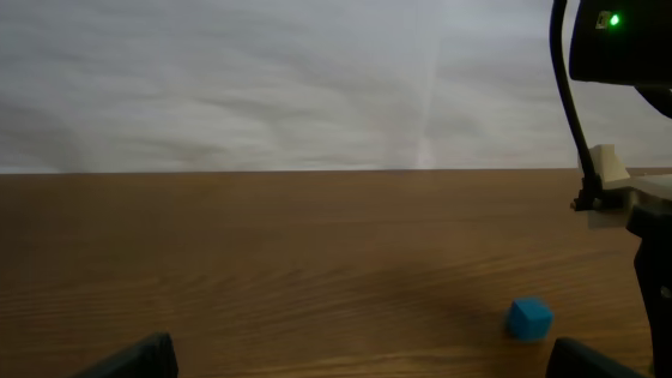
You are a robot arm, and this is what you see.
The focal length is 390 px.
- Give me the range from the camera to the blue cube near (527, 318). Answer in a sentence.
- The distance from the camera to the blue cube near (527, 318) is 34.1 cm.
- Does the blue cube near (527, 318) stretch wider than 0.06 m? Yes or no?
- no
